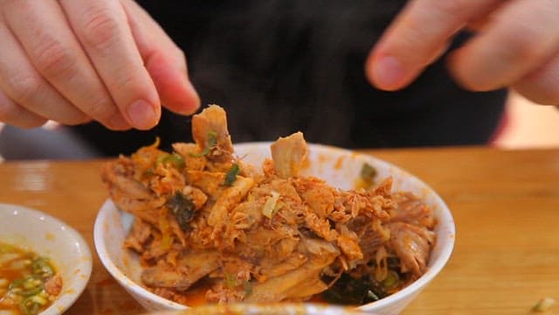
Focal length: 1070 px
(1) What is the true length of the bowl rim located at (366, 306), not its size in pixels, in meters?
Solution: approximately 0.132 meters
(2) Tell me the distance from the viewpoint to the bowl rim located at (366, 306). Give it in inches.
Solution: approximately 14.8 inches
